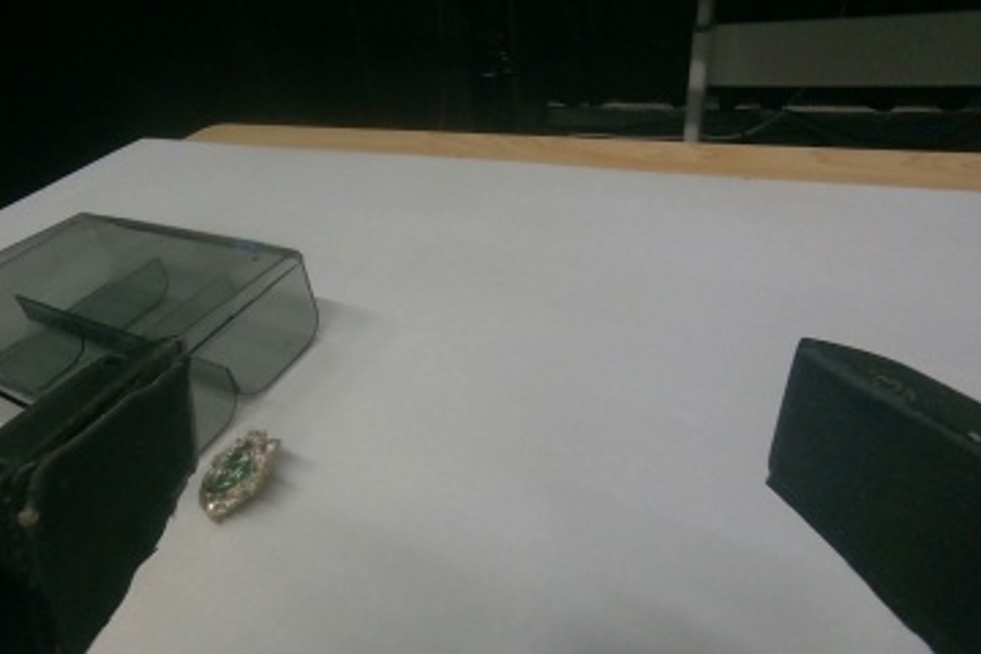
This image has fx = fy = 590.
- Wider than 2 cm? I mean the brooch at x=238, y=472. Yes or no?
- Yes
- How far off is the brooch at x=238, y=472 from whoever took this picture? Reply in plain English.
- 22.9 cm, roughly.
